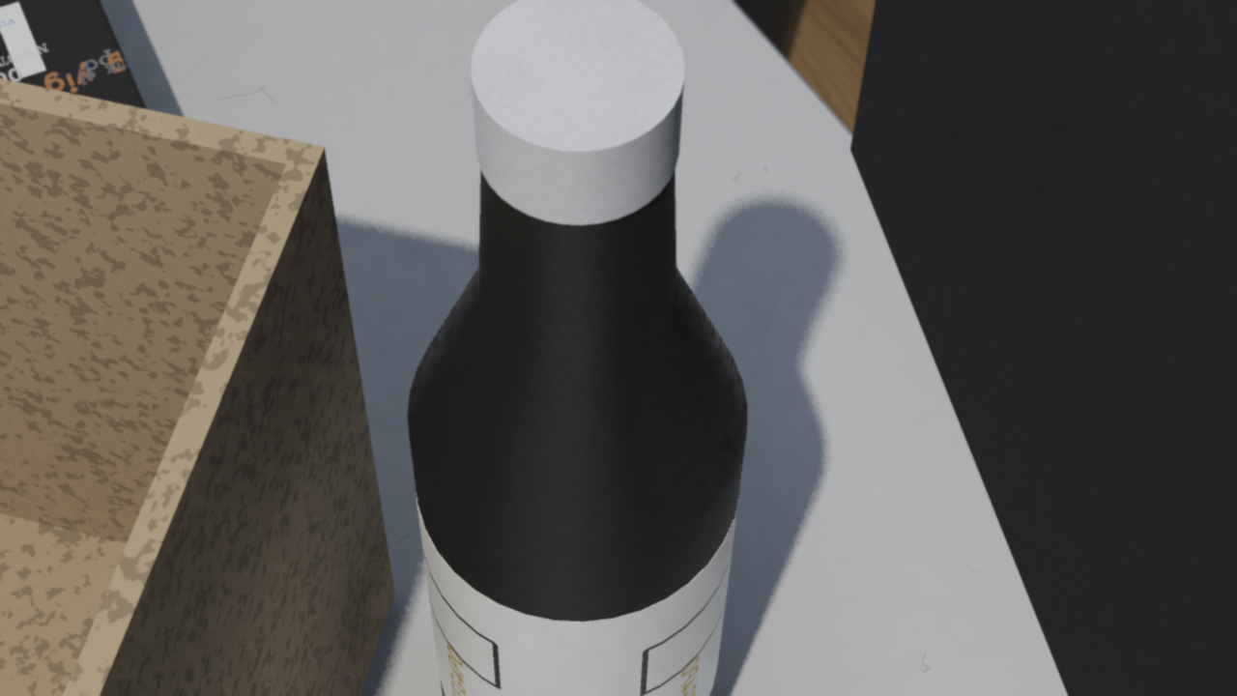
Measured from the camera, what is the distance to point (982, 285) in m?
0.41

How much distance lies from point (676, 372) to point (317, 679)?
140 millimetres

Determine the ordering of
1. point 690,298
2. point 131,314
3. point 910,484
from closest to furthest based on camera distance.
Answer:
point 690,298 → point 131,314 → point 910,484

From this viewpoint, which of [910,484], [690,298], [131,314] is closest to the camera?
[690,298]

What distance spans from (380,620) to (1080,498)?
0.614 feet

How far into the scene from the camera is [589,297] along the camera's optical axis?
1.068ft

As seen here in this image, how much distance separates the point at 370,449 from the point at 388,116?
16.2 cm

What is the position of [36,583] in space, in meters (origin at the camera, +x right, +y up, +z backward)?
(-0.137, -0.055, -0.510)

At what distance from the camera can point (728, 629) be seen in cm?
51.1

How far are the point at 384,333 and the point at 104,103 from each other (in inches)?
7.32

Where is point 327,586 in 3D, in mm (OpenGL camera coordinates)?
(-60, -49, -443)

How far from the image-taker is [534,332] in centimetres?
33.5

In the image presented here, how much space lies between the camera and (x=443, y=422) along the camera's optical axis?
364 mm

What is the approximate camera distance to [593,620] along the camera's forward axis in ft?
1.26

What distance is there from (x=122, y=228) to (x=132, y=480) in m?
0.10

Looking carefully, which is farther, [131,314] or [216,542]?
[131,314]

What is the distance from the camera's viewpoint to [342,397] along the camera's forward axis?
42.2 cm

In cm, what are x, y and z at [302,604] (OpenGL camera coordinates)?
(-6.2, -5.0, -42.6)

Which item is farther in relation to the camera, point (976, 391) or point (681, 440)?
point (976, 391)

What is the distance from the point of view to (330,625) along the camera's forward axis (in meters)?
0.45

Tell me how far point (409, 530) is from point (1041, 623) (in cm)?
17.0

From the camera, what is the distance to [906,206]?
44.8 centimetres
